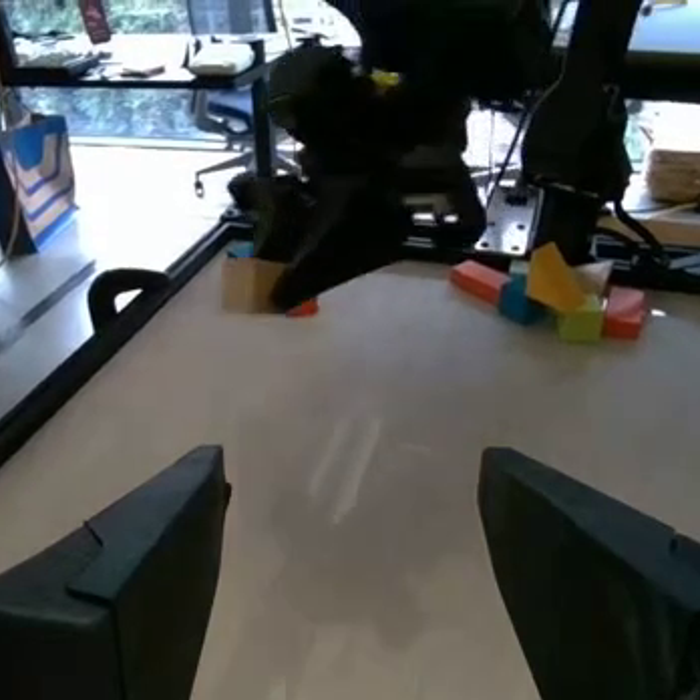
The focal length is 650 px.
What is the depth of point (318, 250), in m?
0.353
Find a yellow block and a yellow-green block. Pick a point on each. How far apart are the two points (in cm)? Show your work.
Yellow block: at (554, 290), depth ~ 56.1 cm
Yellow-green block: at (580, 328), depth ~ 55.4 cm
Difference across the image ~ 3.9 cm
Depth difference = 56.1 - 55.4 = 0.7 cm
Straight-line distance = sqrt(difference across the image**2 + depth difference**2) = sqrt(3.9**2 + 0.7**2) = 4.0 cm
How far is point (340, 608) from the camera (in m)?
0.365
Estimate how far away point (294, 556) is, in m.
0.395
